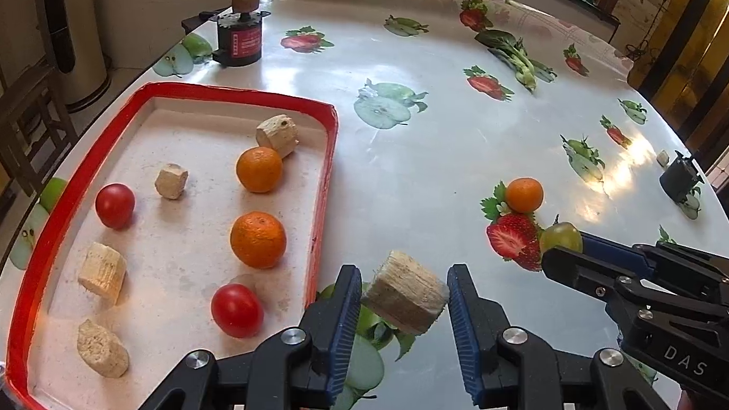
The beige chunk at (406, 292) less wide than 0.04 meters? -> Yes.
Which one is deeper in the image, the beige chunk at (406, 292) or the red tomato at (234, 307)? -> red tomato
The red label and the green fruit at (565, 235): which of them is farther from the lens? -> red label
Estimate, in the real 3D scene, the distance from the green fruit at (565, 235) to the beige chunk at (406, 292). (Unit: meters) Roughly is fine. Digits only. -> 0.11
